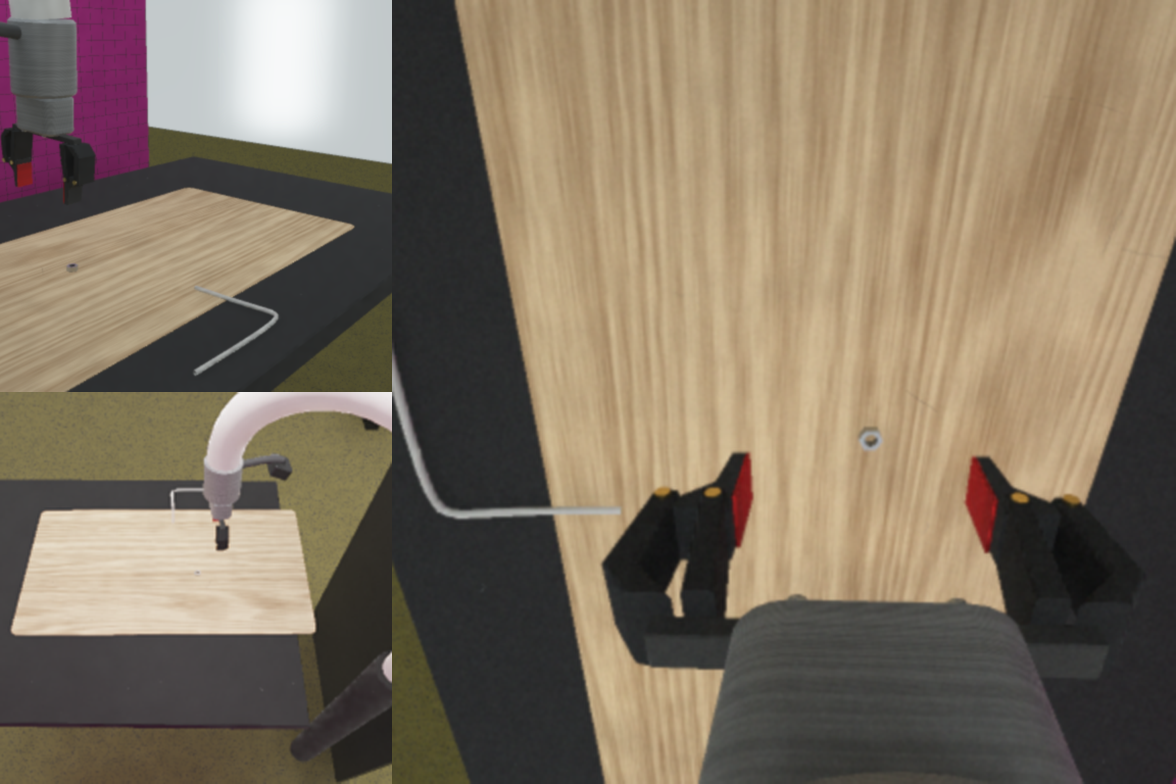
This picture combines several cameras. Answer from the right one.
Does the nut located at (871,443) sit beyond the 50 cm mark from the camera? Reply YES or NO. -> NO
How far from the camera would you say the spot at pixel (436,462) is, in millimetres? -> 316
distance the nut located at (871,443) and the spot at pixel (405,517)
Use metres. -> 0.301
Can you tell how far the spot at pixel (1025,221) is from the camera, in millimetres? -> 244
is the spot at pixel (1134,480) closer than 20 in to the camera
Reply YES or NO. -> YES
